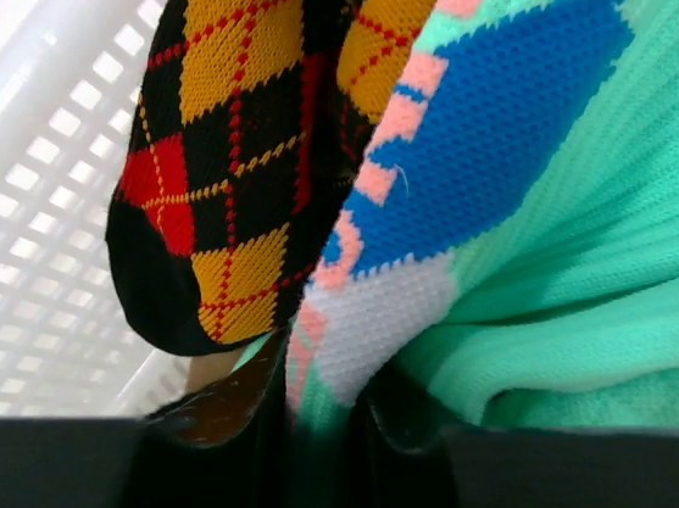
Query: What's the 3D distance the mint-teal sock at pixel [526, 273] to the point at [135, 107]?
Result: 11.2 cm
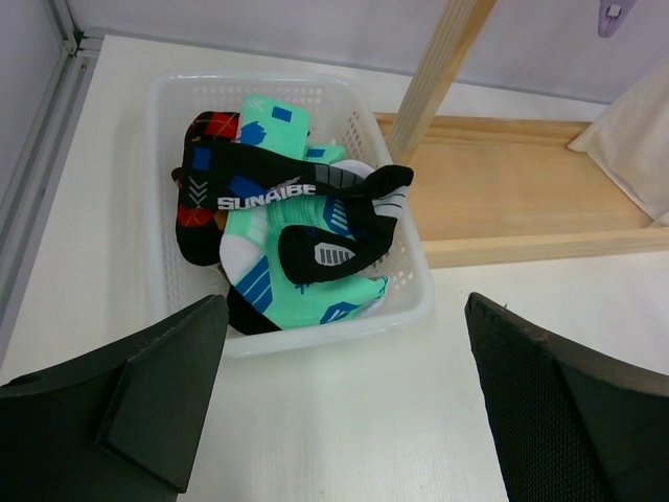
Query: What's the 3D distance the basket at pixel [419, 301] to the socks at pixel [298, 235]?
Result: 13.9 cm
